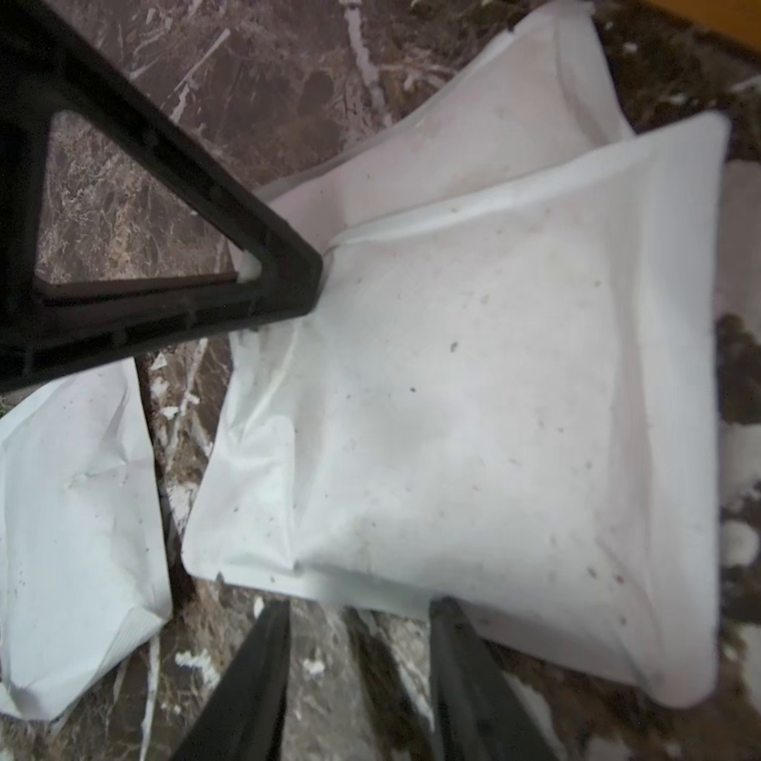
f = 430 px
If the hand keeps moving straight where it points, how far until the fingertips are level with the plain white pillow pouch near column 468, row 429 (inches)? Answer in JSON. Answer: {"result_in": 0.9}
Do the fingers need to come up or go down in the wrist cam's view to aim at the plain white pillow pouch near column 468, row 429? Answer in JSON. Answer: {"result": "up"}
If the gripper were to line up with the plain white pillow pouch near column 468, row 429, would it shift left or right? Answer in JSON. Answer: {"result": "right"}
